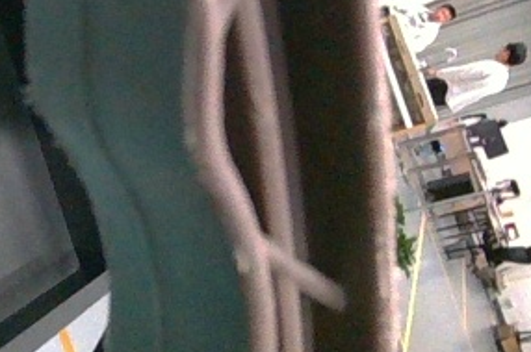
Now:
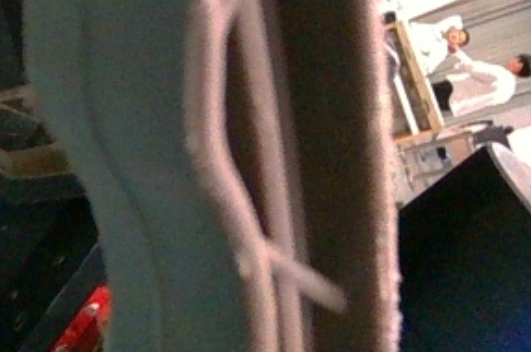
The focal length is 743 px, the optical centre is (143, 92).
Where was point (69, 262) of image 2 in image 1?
moved
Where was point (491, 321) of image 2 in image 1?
moved
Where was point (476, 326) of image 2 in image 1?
moved
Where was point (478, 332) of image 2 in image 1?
moved
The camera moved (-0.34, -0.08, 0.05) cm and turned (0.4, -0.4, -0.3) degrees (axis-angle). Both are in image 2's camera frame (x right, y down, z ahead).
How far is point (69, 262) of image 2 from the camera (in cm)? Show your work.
Same point in image 1: it moved, so can't triangulate
Estimated depth: about 11.9 cm
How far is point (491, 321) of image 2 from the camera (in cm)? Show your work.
Same point in image 1: it moved, so can't triangulate
Estimated depth: about 15.4 cm
